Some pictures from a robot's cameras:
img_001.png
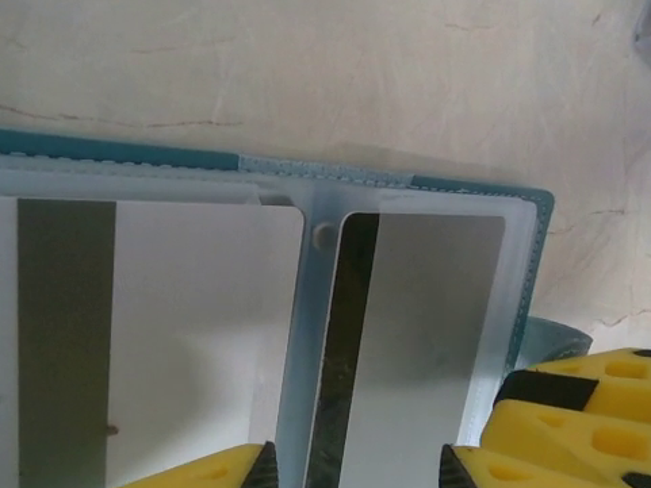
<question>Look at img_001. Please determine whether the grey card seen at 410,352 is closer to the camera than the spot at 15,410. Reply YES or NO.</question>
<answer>NO</answer>
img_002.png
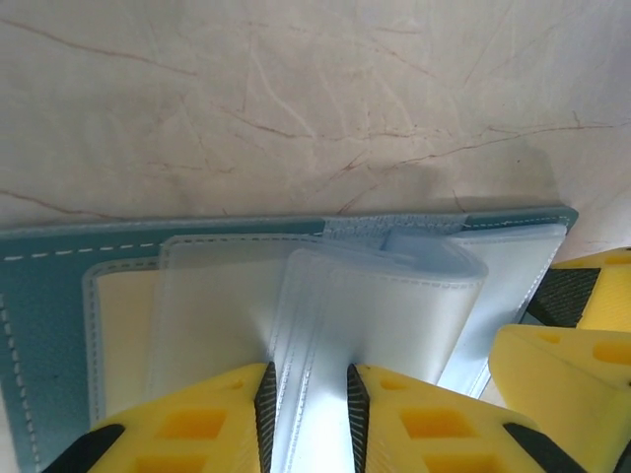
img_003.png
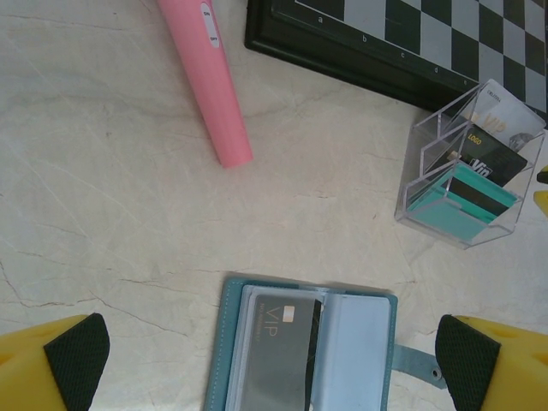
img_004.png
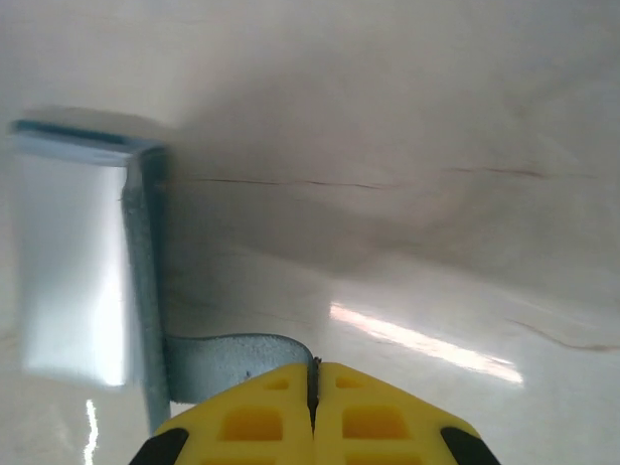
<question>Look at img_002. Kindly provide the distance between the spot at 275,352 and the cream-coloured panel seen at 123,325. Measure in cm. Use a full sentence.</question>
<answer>The actual distance between the spot at 275,352 and the cream-coloured panel seen at 123,325 is close to 3.3 centimetres.</answer>
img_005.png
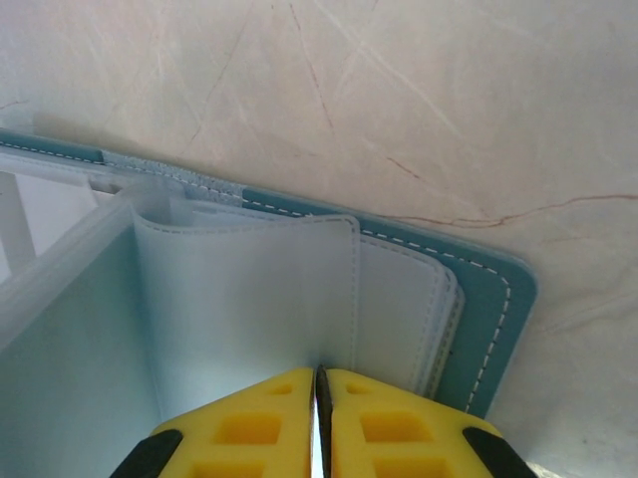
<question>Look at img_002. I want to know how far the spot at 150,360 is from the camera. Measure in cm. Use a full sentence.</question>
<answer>The z-distance from the camera to the spot at 150,360 is 7.7 centimetres.</answer>
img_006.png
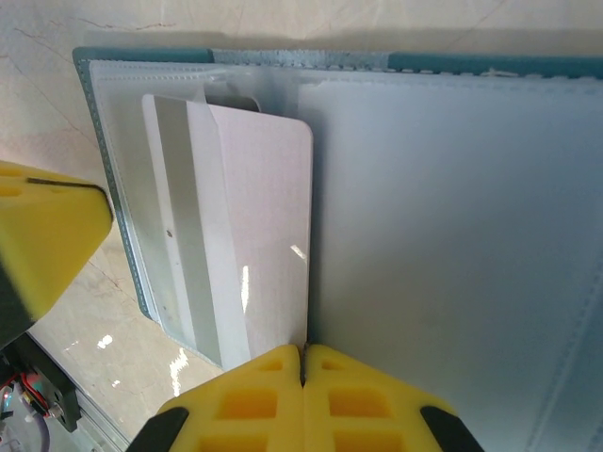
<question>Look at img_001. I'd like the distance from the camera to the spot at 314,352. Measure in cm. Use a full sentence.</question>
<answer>From the lens, the spot at 314,352 is about 11.3 centimetres away.</answer>
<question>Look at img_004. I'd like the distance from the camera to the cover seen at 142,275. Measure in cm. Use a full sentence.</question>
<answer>Along the camera's viewing axis, the cover seen at 142,275 is 14.2 centimetres out.</answer>
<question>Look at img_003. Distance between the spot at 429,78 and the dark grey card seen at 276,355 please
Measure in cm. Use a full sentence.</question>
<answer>The Euclidean distance from the spot at 429,78 to the dark grey card seen at 276,355 measures 24.9 centimetres.</answer>
